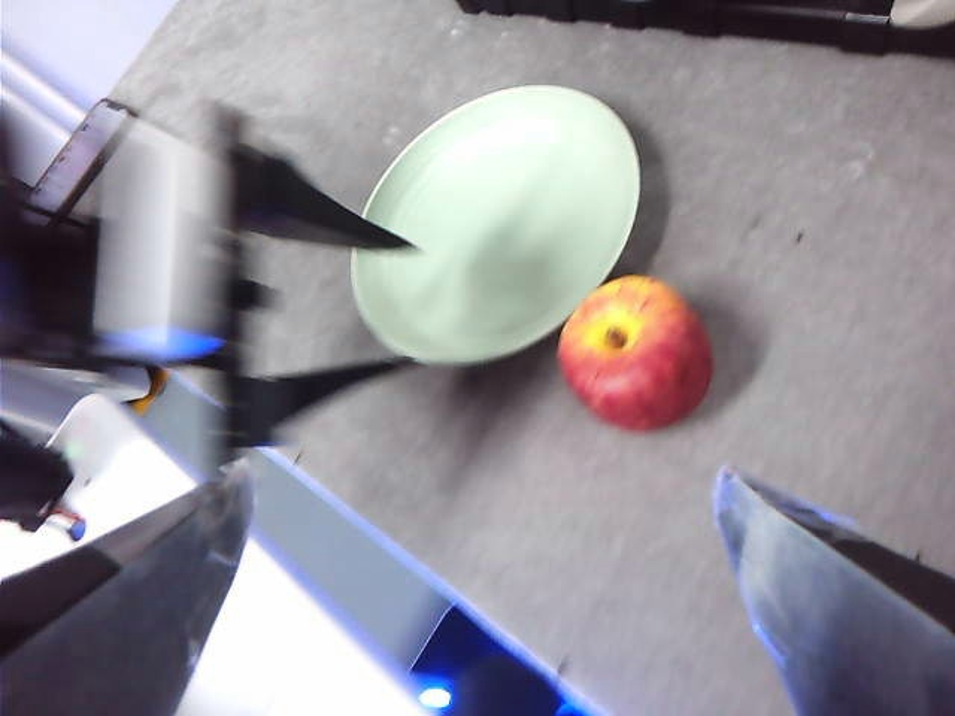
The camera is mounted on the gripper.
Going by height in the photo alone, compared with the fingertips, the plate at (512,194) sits higher.
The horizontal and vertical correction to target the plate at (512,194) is 1.7 centimetres to the right and 0.9 centimetres up.
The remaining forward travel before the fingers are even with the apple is 16.9 centimetres.
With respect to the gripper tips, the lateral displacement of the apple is 6.7 centimetres to the right.
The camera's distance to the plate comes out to 46.0 centimetres.
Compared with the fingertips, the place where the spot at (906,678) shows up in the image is lower.
